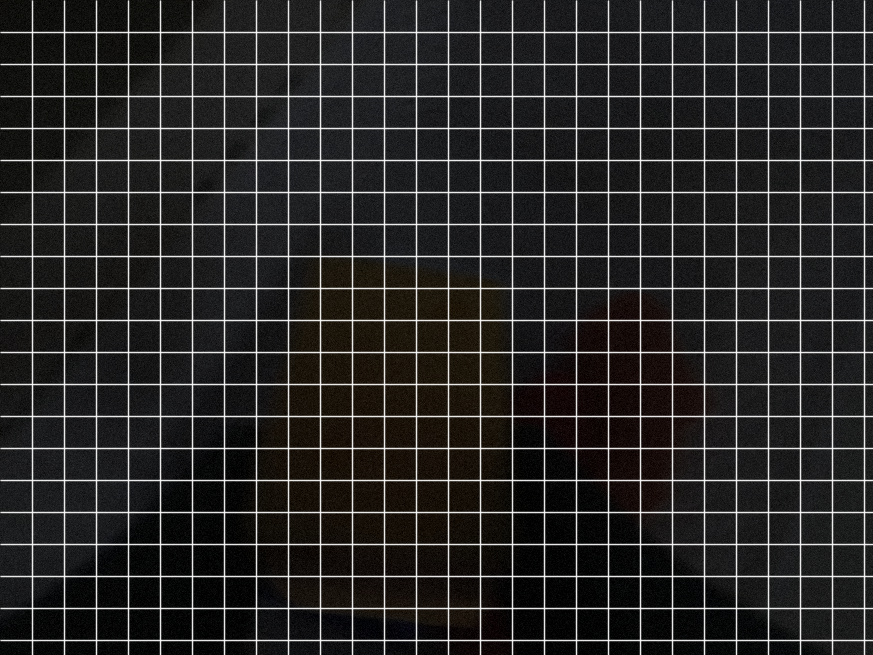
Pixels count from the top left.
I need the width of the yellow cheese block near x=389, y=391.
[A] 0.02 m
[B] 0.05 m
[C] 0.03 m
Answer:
C
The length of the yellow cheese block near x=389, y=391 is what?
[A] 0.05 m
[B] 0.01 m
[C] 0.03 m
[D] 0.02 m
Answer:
A
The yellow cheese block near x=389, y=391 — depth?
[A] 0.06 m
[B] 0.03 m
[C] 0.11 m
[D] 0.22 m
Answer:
C
